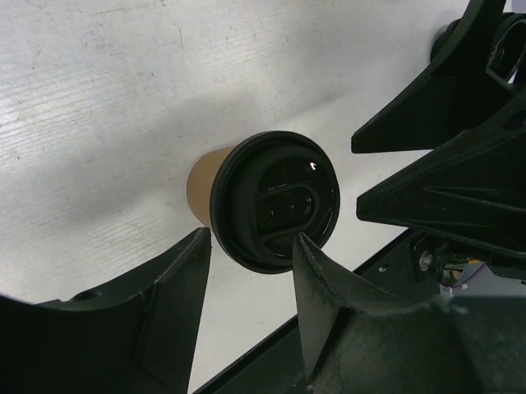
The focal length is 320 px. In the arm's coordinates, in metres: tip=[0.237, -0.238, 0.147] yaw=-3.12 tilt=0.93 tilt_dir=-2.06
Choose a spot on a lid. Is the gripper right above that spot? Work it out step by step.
Lid: at (276, 192)
Where the gripper would land: (220, 226)
Error right in the image ≈ 0.029 m
Error up in the image ≈ 0.017 m
Image right, in the arm's axes = (cos(yaw), sin(yaw)) = (cos(-3.12), sin(-3.12)) = (-1.000, -0.022)
Image up, in the arm's axes = (-sin(yaw), cos(yaw)) = (0.022, -1.000)
Move = error right × image right + error up × image up = 0.029 × (-1.000, -0.022) + 0.017 × (0.022, -1.000) = (-0.029, -0.018) m
Target = tip + move = (0.237, -0.238) + (-0.029, -0.018) = (0.208, -0.256) m
Length of the move = √((-0.029)² + (-0.018)²) = 0.034 m
Lined up (within 0.02 m)? 0.034 ≥ 0.02, so no
